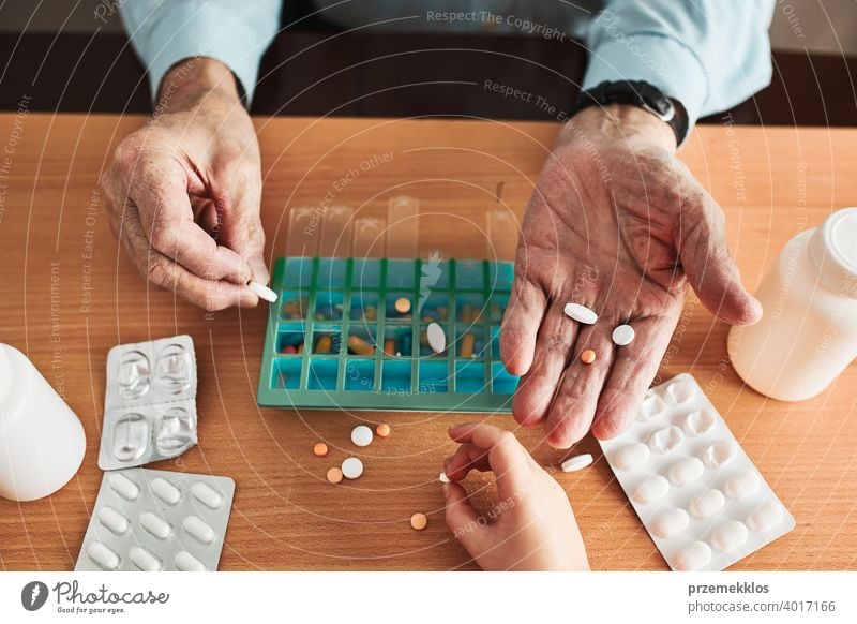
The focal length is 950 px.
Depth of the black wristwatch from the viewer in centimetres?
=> Roughly 69.4 cm from the viewpoint.
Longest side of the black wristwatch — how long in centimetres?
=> 8.0 cm, roughly.
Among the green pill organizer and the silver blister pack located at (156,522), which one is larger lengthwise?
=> Larger one: the green pill organizer.
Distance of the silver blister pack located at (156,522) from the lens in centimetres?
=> Depth: 56.4 cm.
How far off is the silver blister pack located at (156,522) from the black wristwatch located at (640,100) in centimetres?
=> I'd say 44.0 cm.
